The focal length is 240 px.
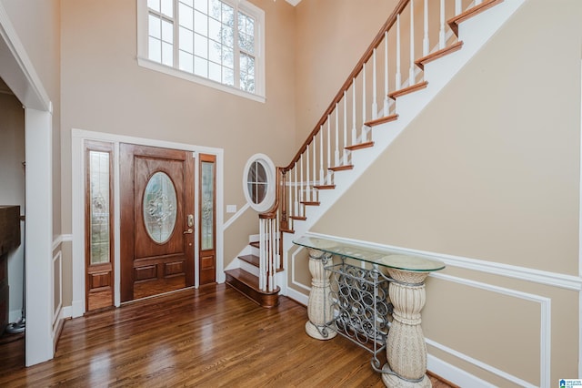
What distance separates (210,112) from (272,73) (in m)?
1.59

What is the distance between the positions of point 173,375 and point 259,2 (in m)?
5.58

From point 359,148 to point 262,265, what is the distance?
2009mm

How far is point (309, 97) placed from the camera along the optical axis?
187 inches

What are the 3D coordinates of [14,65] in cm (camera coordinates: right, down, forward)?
(-162, -75, 143)

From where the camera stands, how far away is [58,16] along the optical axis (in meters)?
2.69

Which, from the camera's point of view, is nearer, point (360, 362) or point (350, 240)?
point (360, 362)

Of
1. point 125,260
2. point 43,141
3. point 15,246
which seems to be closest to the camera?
point 43,141

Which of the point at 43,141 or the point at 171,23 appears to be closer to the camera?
the point at 43,141

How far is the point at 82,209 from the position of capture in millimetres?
2910

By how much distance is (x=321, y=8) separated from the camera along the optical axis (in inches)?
176

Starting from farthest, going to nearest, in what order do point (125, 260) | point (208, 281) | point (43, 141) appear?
1. point (208, 281)
2. point (125, 260)
3. point (43, 141)

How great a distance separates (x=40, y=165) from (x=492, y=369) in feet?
12.6

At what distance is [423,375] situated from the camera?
1.83m

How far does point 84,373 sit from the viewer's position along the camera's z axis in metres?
1.96

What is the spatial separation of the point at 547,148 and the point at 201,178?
378cm

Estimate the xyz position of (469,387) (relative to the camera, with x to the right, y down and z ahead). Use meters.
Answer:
(1.31, 1.41, 1.78)

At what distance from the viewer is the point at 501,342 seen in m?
1.66

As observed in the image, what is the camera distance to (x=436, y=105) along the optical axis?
1.97 meters

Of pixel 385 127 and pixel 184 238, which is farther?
pixel 184 238

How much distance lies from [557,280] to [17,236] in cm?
468

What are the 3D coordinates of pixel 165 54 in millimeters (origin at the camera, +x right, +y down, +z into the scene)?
(-1823, -2036, 3553)

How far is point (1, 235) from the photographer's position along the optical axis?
7.09ft
